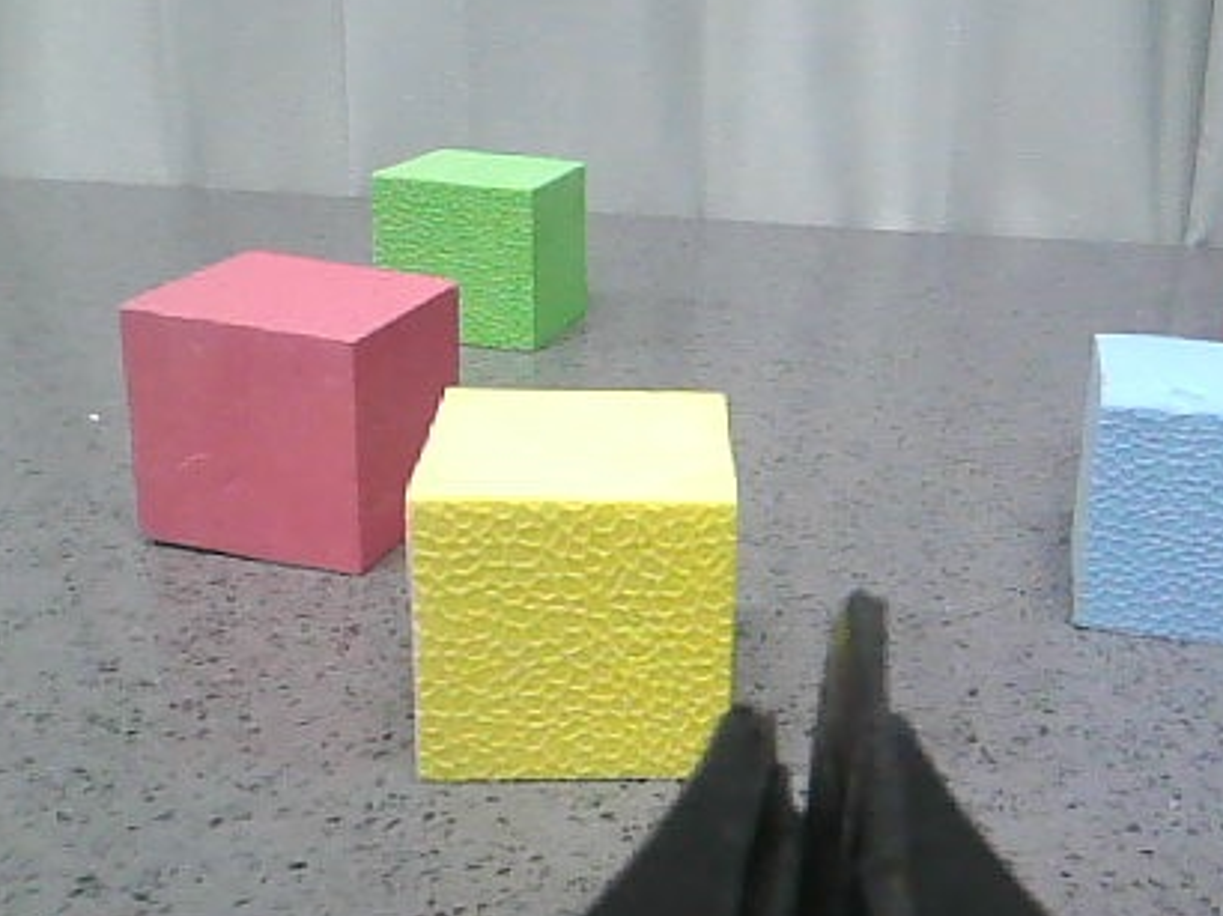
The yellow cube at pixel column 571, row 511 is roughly 2.3 inches across.
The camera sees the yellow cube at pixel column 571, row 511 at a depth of 10.4 inches.
